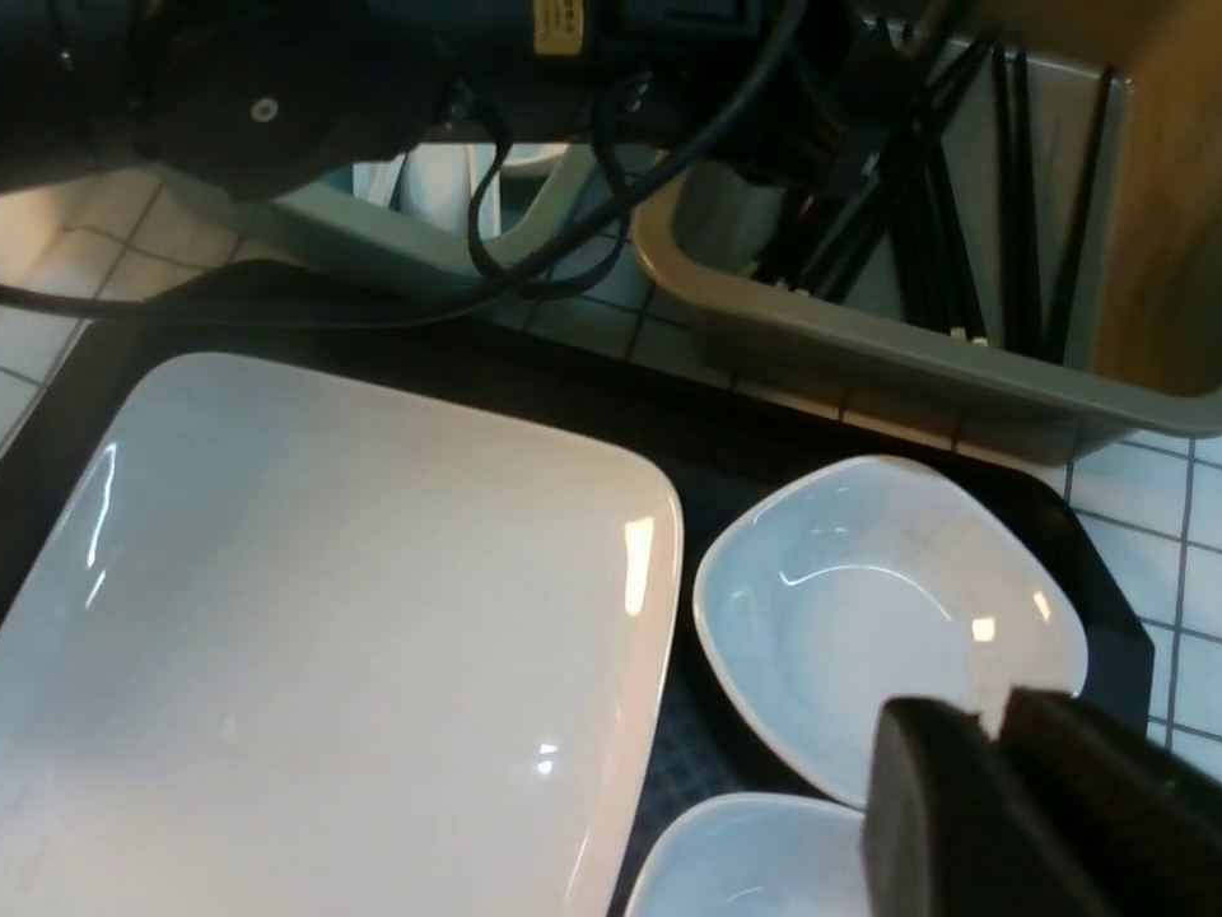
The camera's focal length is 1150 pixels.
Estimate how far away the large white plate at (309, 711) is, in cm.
43.0
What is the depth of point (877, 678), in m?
0.44
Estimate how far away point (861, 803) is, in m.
0.39
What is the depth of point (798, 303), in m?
0.42
